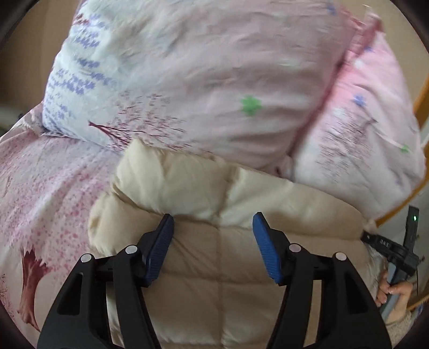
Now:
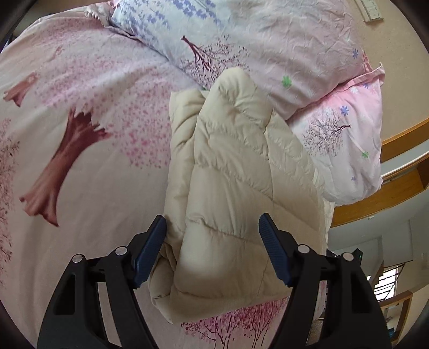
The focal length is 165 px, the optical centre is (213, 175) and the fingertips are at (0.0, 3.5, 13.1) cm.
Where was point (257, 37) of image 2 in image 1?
[166, 66]
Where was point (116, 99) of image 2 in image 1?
[49, 229]
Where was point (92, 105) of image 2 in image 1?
[32, 242]
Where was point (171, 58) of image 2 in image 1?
[99, 147]
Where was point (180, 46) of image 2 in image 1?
[94, 133]
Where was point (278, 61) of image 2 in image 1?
[220, 81]
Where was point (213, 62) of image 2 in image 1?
[130, 136]
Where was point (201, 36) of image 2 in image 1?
[102, 111]
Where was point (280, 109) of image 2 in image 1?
[264, 148]
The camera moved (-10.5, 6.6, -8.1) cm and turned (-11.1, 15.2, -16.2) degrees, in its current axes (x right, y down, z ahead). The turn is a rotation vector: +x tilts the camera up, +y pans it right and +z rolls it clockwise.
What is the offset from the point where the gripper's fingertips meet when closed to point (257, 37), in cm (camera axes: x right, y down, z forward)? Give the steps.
Same point in image 1: (166, 66)
Lens distortion: too large to triangulate
Depth ≈ 17.1 cm
Right of the camera ≈ 6.5 cm
Down from the camera ≈ -20.1 cm
From the fingertips = (right, down, depth) - fingertips = (6.5, -20.1, 17.1) - (0.0, 3.5, 13.1) = (6.5, -23.6, 4.0) cm
Would closing now pinch that exact spot? no
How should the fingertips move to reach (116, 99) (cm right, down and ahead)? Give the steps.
Same point in image 1: (49, 229)
Lens distortion: too large to triangulate
Depth ≈ 13.6 cm
Right of the camera ≈ -10.0 cm
Down from the camera ≈ -7.8 cm
From the fingertips = (right, down, depth) - fingertips = (-10.0, -7.8, 13.6) - (0.0, 3.5, 13.1) = (-10.0, -11.3, 0.5) cm
Would closing now pinch that exact spot? no
